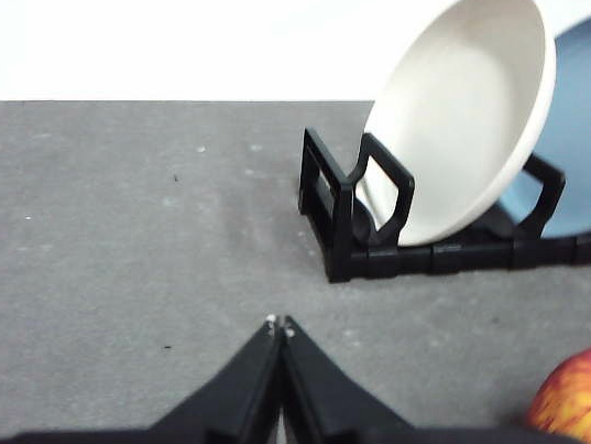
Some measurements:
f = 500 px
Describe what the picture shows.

A dark gripper points over a grey surface towards a black rack holding an off-white plate and a blue plate, with a red and yellow fruit at the lower right.

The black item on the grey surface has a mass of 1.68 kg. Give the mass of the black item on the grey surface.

Its mass is 1.68 kg.

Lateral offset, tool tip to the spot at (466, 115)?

0.145 m right.

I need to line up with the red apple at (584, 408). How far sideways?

0.116 m right.

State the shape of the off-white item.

Round, like a disc

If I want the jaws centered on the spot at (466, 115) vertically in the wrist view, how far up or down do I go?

0.019 m up.

